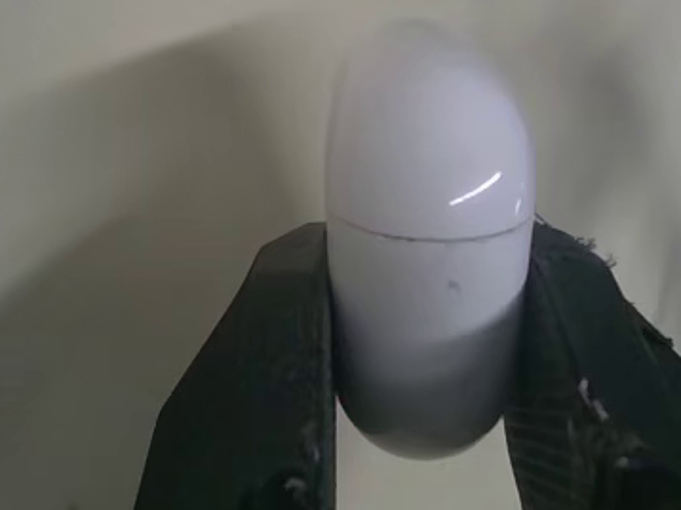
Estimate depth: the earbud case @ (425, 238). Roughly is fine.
roughly 3 inches
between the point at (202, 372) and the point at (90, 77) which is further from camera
the point at (90, 77)
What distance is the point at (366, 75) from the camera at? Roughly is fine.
roughly 3 inches
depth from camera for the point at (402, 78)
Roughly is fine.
roughly 3 inches
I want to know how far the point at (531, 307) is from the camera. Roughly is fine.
roughly 3 inches
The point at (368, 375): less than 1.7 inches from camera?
no
